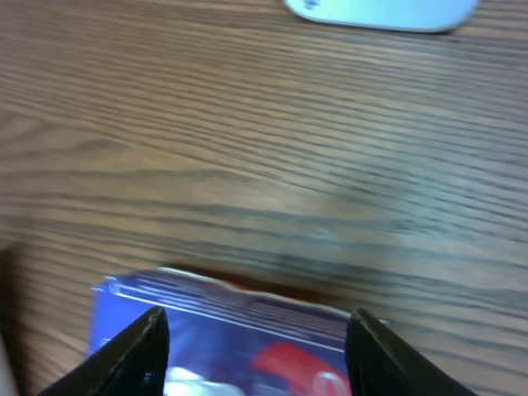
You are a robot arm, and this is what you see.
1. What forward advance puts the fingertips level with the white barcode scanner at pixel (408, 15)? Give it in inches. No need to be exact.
5 inches forward.
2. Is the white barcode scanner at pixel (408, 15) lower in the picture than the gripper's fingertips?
No.
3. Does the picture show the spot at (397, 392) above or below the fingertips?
The spot at (397, 392) appears below the fingertips in the picture.
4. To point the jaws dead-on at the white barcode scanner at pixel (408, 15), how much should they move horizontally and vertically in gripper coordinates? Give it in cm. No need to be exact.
To center the white barcode scanner at pixel (408, 15) on the tool axis, the gripper moves 7 centimetres to the right and 8 centimetres up.
